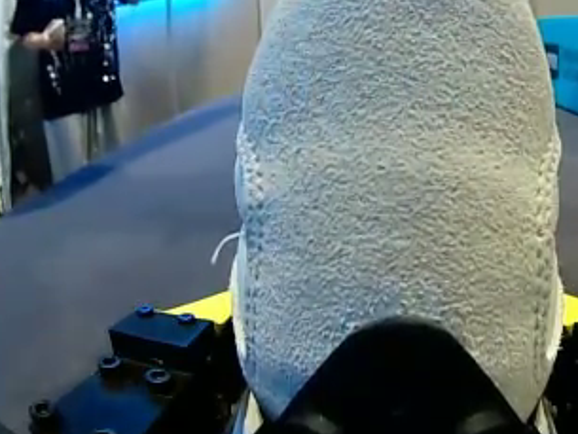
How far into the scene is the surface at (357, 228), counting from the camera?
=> About 64 mm
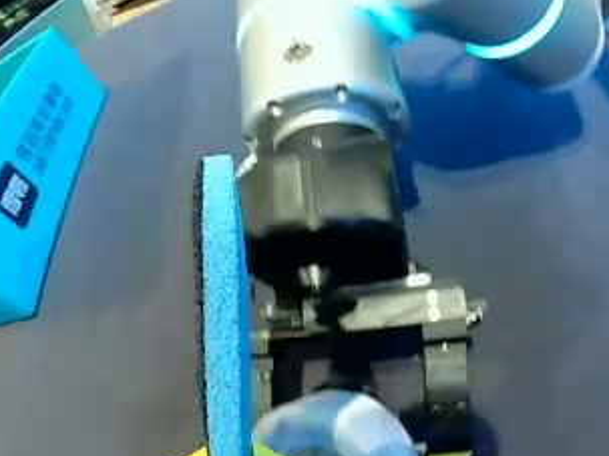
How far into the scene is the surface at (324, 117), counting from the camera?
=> About 207 mm
